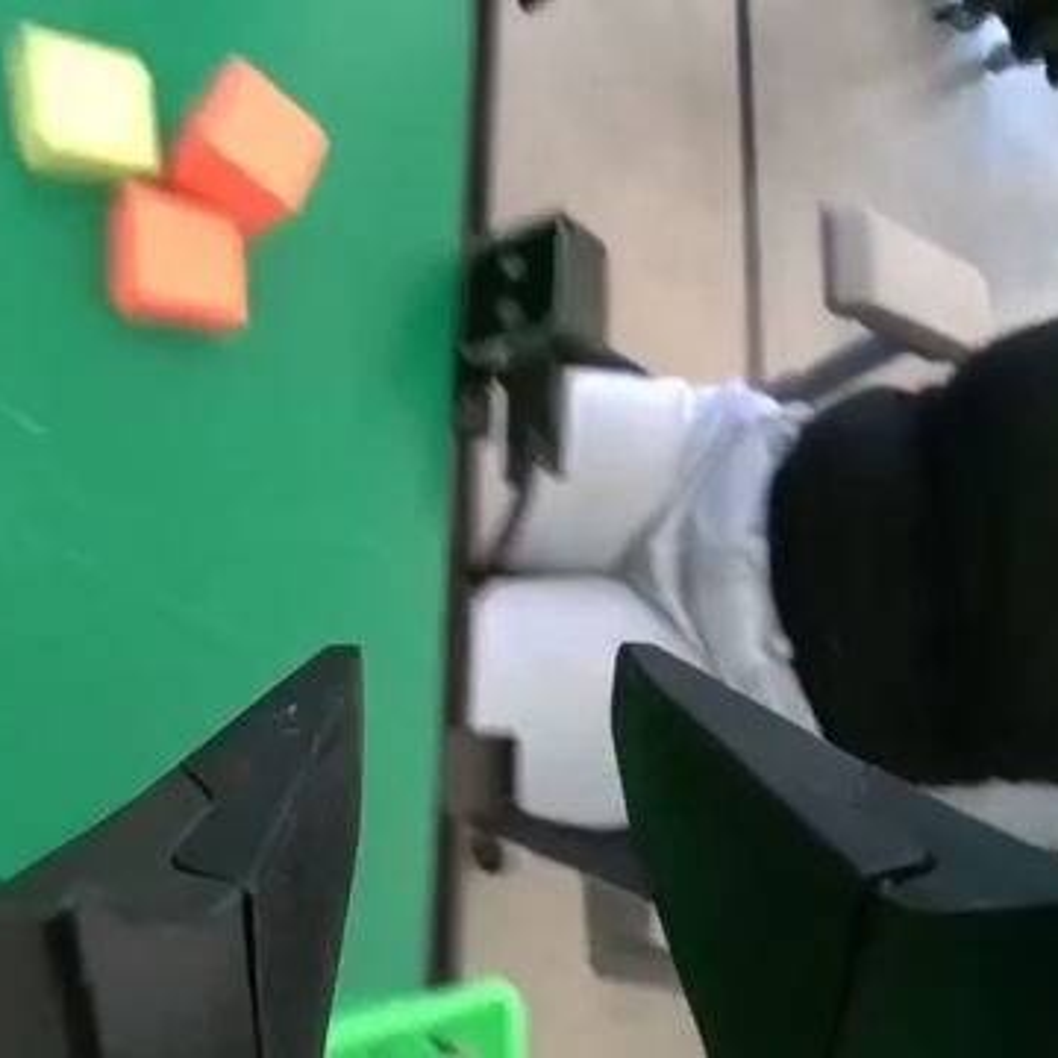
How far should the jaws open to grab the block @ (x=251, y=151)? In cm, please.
roughly 3.6 cm
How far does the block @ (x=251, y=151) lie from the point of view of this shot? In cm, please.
roughly 24.5 cm
